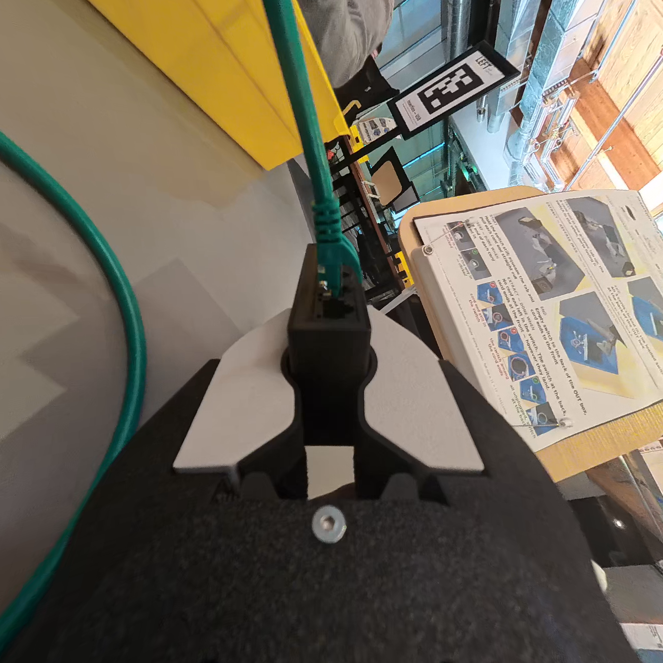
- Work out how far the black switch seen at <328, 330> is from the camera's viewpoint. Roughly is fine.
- around 0.08 metres
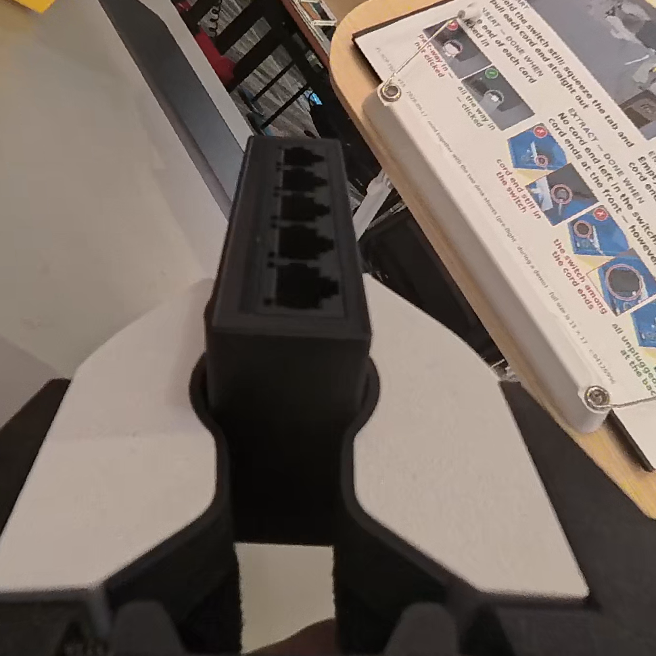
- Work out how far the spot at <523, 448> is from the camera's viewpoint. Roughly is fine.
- around 0.08 metres
